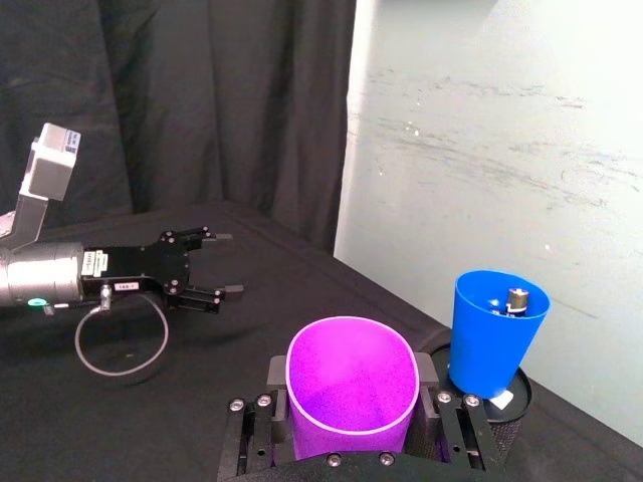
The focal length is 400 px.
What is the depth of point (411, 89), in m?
0.837
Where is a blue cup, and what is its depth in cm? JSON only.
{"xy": [489, 341], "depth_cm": 26.5}
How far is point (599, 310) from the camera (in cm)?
65.5
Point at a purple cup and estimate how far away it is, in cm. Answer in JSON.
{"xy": [352, 367], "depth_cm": 16.9}
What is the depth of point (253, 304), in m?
0.553
